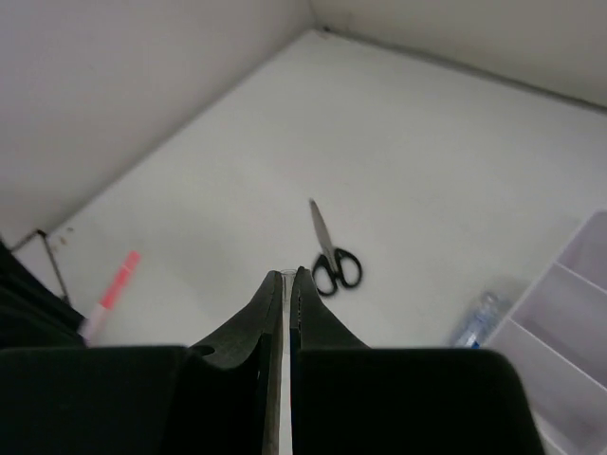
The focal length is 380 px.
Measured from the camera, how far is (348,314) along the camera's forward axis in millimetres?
429

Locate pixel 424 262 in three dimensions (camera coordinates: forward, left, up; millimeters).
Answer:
(435, -138, -37)

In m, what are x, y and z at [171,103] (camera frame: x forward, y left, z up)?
(0.751, 0.270, 0.255)

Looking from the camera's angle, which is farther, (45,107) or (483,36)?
(45,107)

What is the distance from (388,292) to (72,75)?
623 mm

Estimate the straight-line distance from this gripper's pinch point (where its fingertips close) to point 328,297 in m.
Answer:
0.306

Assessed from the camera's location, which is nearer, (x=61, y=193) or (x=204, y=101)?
(x=61, y=193)

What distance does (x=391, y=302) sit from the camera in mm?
421

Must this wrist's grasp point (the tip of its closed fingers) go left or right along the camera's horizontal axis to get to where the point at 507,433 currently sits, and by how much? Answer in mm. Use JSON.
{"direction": "right", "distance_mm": 21}

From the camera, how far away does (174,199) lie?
2.111ft

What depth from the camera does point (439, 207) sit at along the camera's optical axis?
0.470 metres

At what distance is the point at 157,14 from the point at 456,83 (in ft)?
1.735

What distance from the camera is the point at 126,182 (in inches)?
28.30

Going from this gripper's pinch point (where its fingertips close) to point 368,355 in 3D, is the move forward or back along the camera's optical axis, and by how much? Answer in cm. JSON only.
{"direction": "back", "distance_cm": 11.6}

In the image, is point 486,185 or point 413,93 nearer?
point 486,185

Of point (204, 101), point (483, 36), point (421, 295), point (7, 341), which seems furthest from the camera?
point (204, 101)

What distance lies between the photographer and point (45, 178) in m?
0.679

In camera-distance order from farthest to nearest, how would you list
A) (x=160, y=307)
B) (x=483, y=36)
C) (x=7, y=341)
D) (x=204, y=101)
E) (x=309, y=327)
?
1. (x=204, y=101)
2. (x=483, y=36)
3. (x=160, y=307)
4. (x=7, y=341)
5. (x=309, y=327)

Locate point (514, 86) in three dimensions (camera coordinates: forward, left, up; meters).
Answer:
(0.549, -0.310, 0.213)

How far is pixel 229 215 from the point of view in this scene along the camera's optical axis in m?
0.580

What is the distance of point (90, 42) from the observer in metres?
0.619

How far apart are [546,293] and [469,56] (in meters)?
0.452

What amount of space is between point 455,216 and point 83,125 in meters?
0.650

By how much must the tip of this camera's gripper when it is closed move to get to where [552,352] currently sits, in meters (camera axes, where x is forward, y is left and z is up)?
(0.122, -0.186, -0.070)

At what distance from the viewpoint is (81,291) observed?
0.587 metres

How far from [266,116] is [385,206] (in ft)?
1.063

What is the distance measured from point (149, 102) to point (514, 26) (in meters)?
0.630
